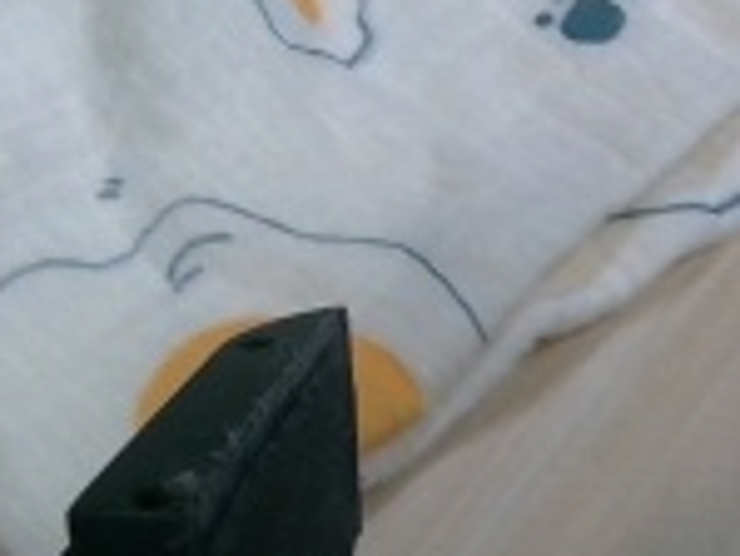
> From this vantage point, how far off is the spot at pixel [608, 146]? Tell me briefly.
17.4 cm.
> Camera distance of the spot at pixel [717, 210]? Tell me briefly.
17.5 cm, roughly.
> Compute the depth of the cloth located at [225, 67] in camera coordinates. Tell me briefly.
Roughly 17.7 cm.
